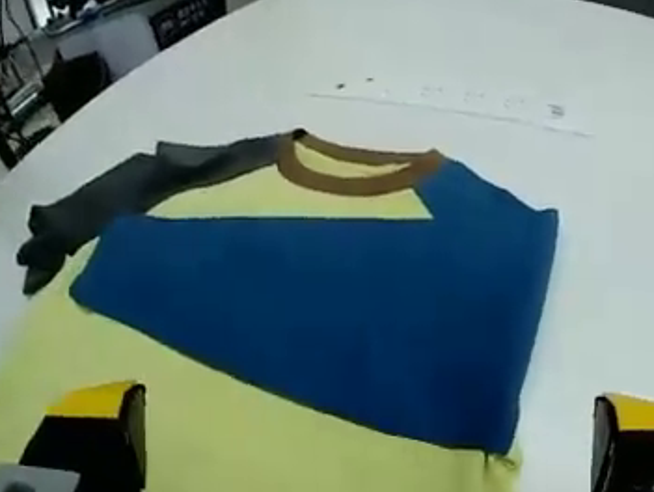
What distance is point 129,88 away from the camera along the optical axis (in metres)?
0.562

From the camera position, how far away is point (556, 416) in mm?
151

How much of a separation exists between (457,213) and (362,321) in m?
0.098

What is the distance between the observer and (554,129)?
29.5cm

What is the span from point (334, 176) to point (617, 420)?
0.817ft

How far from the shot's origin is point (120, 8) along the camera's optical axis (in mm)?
1658

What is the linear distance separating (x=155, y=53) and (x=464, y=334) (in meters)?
2.123

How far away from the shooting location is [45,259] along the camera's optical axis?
0.286 metres

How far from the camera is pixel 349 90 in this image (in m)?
0.395

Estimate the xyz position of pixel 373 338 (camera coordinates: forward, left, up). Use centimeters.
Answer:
(19.8, -2.4, -4.8)

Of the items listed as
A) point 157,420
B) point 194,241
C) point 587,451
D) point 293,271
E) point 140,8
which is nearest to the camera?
point 587,451

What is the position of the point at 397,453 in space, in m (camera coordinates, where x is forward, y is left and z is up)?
(0.158, -0.030, -0.095)

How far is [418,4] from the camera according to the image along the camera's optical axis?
61.0 centimetres

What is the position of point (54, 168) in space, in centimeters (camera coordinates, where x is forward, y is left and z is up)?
(42.5, 36.5, 9.4)

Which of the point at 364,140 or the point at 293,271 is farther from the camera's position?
the point at 364,140

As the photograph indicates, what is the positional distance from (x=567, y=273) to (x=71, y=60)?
279.0cm

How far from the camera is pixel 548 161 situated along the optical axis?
0.881 feet

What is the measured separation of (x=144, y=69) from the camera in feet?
2.028

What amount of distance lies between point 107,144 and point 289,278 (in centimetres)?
35.2

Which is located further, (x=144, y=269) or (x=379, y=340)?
(x=144, y=269)

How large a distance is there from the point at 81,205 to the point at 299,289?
0.247 meters

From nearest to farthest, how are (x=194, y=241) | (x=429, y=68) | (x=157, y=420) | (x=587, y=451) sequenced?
1. (x=587, y=451)
2. (x=157, y=420)
3. (x=194, y=241)
4. (x=429, y=68)
